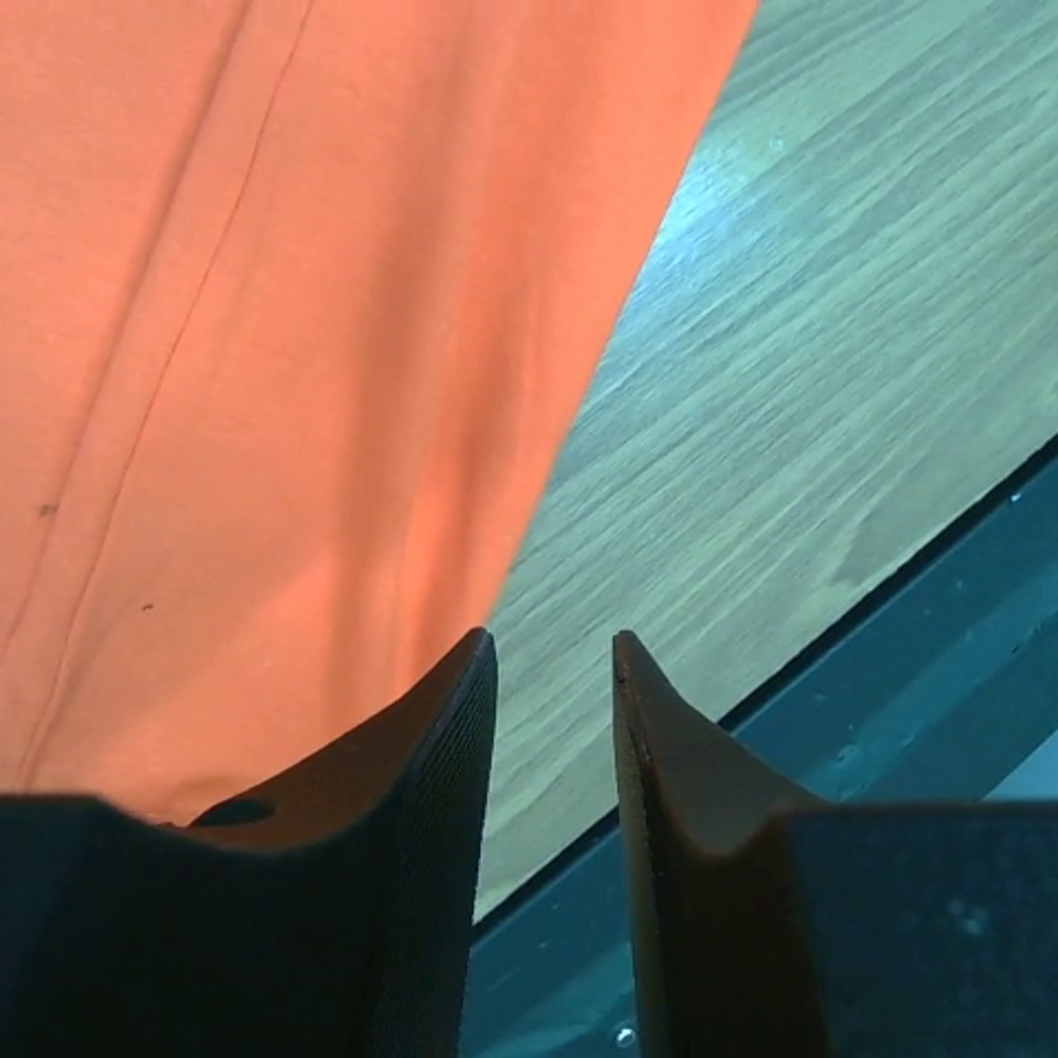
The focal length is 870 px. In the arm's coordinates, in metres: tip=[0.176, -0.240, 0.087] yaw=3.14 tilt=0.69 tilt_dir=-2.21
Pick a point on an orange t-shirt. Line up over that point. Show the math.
Orange t-shirt: pixel (250, 285)
Going straight down, the gripper lands at: (432, 533)
Gap right in the image ≈ -0.034 m
Gap up in the image ≈ 0.058 m
Image right, in the arm's axes = (cos(yaw), sin(yaw)) = (cos(3.14), sin(3.14)) = (-1.000, 0.002)
Image up, in the arm's axes = (-sin(yaw), cos(yaw)) = (-0.002, -1.000)
Move = gap right · image right + gap up · image up = -0.034 · (-1.000, 0.002) + 0.058 · (-0.002, -1.000) = (0.034, -0.058) m
Target = tip + move = (0.176, -0.240) + (0.034, -0.058) = (0.210, -0.298) m
Distance to move = √(0.034² + (-0.058)²) = 0.067 m
Lined up already (within 0.02 m)? 0.067 ≥ 0.02, so no
